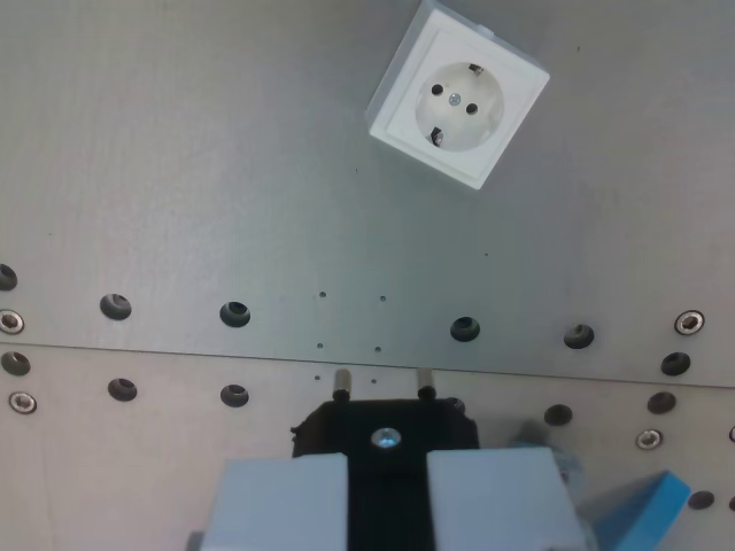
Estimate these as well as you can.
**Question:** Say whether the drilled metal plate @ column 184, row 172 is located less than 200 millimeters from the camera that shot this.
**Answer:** No

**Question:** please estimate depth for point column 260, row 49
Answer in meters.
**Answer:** About 0.351 meters

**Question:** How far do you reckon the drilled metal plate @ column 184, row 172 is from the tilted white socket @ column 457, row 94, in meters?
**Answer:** About 0.154 meters

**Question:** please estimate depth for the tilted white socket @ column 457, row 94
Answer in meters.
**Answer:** About 0.327 meters

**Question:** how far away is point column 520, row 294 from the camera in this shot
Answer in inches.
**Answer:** About 16.3 inches

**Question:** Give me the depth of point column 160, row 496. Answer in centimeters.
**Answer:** About 49.3 centimeters

